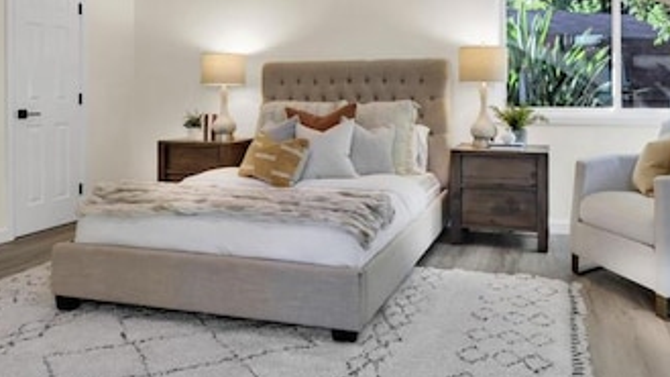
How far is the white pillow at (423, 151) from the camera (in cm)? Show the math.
Opposite edges: (422, 124), (422, 173)
Physical span ~ 36.1 cm
Span in pixels = 173 - 124 = 49 px
Focal length ~ 610 px
Depth = focal length * physical span / span in pixels = 610 * 36.1 / 49 = 449.4 cm
